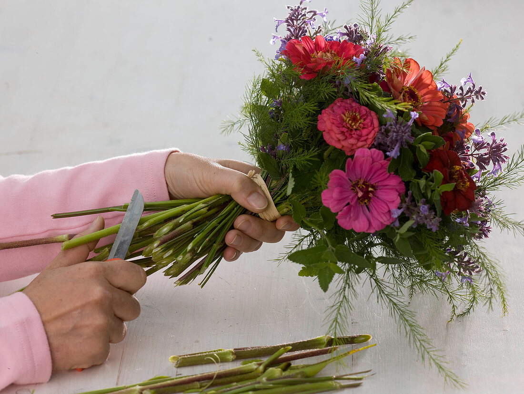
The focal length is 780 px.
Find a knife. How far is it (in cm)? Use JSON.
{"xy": [127, 227], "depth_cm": 59.4}
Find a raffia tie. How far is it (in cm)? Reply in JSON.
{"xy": [271, 205], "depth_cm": 61.2}
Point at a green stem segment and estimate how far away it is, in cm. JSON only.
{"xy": [263, 350], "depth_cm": 56.4}
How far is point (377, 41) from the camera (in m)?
0.581
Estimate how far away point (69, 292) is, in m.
0.544
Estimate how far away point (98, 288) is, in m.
0.549
